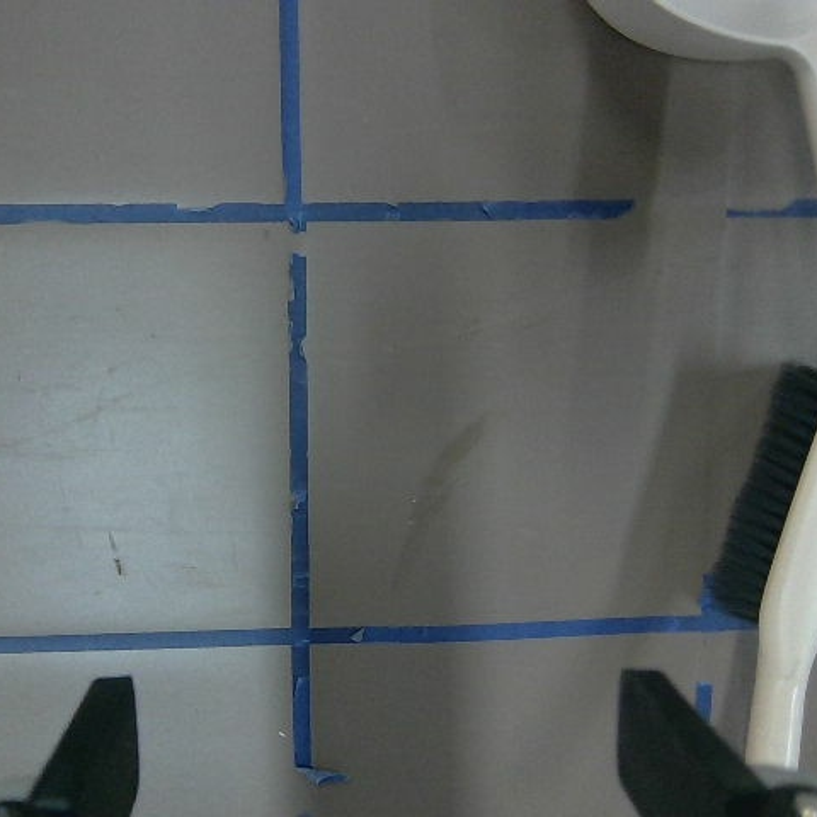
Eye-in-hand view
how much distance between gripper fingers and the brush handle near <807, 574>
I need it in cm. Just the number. 34.0
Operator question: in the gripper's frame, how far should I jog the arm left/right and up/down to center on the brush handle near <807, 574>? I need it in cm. right 23.8 and down 5.2
